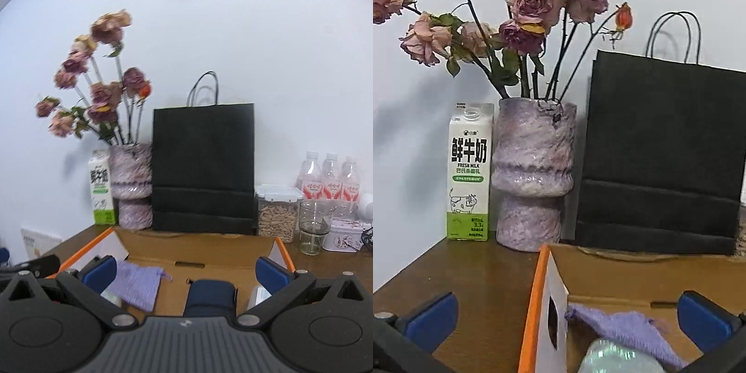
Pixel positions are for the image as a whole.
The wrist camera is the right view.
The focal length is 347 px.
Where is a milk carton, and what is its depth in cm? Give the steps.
Location: (470, 172)
Edge pixels: (466, 240), (472, 103)
Size in the image = √((472 - 466)² + (240 - 103)²) = 137 px
Actual size ≈ 23.9 cm
Distance = focal length · actual size / size in the image = 347 · 23.9 / 137 = 60.5 cm
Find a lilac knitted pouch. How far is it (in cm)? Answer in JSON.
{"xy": [624, 328], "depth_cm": 34.2}
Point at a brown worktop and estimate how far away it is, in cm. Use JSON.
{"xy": [460, 279], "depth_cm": 44.3}
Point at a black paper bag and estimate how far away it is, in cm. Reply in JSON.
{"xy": [666, 154], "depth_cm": 51.2}
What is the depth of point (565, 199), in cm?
60.3
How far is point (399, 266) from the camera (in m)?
0.736
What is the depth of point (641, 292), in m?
0.413
